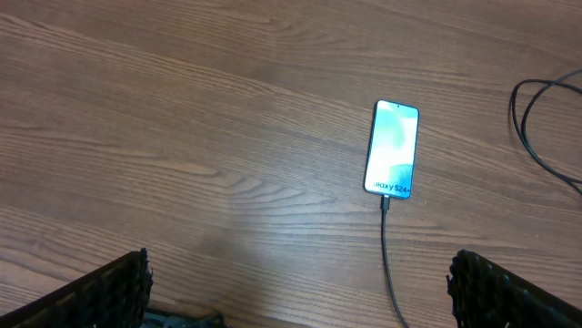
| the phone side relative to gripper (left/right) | Right. |
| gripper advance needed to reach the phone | 394 millimetres. |
